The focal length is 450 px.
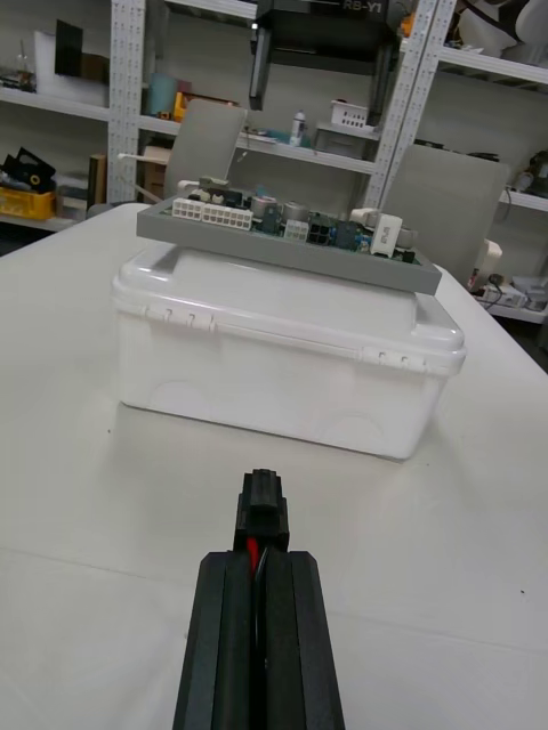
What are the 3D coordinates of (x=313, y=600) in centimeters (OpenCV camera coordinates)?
(0.9, 4.8, 9.1)

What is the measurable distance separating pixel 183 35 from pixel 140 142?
661mm

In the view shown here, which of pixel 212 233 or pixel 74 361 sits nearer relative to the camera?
pixel 212 233

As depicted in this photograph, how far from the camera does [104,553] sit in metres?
0.233

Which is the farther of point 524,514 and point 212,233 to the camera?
point 524,514

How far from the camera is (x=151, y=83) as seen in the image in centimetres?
244.2

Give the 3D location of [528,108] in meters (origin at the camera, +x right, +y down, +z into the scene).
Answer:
(1.512, -1.496, 2.596)

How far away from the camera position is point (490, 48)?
90.78 inches

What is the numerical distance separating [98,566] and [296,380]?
17.1 centimetres

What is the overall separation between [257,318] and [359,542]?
0.155 m

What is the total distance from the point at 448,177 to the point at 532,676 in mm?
1894

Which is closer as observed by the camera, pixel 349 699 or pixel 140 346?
pixel 349 699

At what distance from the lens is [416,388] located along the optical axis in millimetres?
319

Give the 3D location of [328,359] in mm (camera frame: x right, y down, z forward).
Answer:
(41, -2, 314)

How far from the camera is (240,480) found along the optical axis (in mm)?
300

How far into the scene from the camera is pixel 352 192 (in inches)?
105.35

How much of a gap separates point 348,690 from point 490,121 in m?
3.186

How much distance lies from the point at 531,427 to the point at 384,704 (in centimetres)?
34.0

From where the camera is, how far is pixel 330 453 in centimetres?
34.6

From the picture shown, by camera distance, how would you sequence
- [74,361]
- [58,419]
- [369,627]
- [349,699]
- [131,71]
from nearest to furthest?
[349,699]
[369,627]
[58,419]
[74,361]
[131,71]

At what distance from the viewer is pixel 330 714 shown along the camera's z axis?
70 mm

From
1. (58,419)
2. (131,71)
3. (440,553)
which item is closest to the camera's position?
(440,553)

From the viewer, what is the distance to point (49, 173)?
8.513ft
